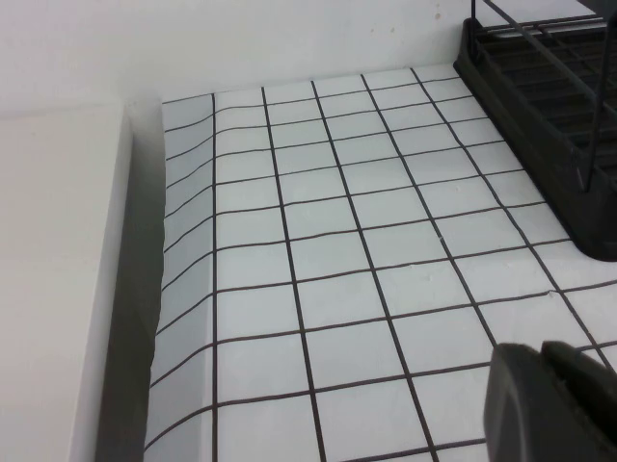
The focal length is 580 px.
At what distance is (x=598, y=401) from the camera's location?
0.09m

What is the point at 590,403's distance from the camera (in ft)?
0.30

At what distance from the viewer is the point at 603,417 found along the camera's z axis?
3.53 inches

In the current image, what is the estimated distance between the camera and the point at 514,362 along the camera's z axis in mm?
104

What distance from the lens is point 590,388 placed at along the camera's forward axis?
95 mm

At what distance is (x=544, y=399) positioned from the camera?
3.55 inches

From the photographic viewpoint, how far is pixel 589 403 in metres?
0.09

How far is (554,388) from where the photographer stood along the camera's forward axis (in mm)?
93
